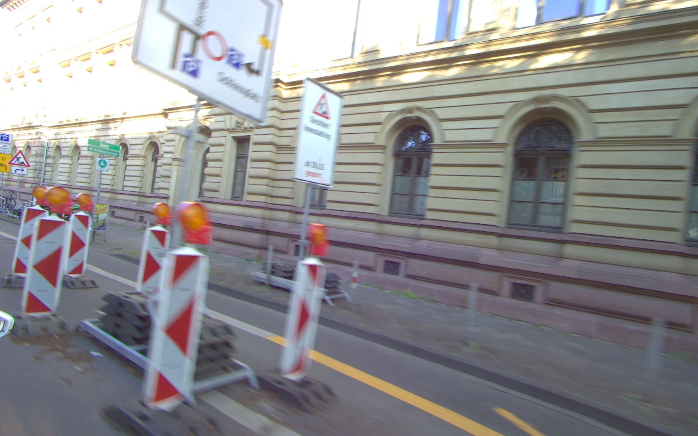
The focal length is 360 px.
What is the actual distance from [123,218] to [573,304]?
20.0 metres

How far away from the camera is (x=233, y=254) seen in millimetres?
11785

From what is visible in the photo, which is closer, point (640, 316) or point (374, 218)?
point (640, 316)

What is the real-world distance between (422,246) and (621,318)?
4.06 m

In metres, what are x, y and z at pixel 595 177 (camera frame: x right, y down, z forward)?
(4.84, -0.95, 7.09)

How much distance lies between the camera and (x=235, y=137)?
12660mm

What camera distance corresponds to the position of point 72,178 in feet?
76.6

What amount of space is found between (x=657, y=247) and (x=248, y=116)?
723 centimetres

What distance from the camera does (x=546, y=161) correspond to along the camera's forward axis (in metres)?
8.11

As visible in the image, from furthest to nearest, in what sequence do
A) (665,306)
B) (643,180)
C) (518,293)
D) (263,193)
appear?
(263,193) → (518,293) → (643,180) → (665,306)

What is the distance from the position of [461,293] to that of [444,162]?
9.87 feet

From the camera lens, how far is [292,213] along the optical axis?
37.6 ft

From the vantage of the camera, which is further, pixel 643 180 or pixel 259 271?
pixel 259 271

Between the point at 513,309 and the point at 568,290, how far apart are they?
1.07 m

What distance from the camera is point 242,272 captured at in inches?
368

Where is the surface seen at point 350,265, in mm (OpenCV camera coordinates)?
(-3, 1000, 9861)

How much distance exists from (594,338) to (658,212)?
2493 mm

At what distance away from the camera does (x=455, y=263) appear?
833cm

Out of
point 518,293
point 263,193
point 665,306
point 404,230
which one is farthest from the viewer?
point 263,193

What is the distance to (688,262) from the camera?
21.3 feet

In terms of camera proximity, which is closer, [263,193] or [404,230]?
[404,230]

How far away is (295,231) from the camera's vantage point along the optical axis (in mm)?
10893

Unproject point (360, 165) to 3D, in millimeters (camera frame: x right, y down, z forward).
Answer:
(282, -1691, 10060)
